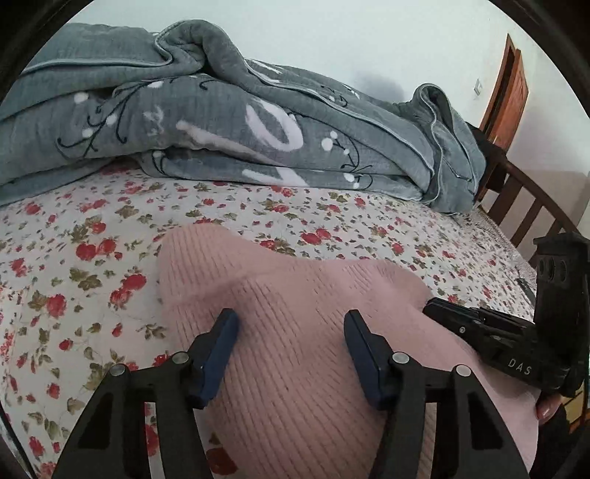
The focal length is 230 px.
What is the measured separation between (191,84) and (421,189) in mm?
552

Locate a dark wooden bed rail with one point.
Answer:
(506, 199)

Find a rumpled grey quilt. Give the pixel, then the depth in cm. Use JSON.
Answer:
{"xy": [221, 122], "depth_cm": 22.4}

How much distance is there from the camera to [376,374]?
71mm

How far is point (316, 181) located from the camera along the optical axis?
0.338 m

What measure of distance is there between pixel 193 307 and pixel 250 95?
10.82 inches

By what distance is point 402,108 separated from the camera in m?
0.585

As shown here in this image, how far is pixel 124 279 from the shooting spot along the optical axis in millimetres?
136

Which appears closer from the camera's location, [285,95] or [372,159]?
[285,95]

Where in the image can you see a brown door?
(505, 85)

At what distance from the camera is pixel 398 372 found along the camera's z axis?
0.223ft

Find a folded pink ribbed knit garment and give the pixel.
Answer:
(295, 331)

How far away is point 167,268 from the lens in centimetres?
13.9

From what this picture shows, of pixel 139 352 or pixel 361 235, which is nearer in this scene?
pixel 139 352

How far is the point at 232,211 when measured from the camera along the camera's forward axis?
0.240 metres

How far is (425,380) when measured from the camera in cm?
6.0

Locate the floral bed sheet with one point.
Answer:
(74, 258)

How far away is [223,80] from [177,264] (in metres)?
0.267

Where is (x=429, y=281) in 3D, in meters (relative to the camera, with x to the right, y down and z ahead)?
(0.174, 0.032, 0.247)

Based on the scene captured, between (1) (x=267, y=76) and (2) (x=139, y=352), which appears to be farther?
(1) (x=267, y=76)

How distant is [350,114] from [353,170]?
0.102 m

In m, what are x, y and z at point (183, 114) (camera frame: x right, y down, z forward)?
(-0.121, -0.161, 0.198)
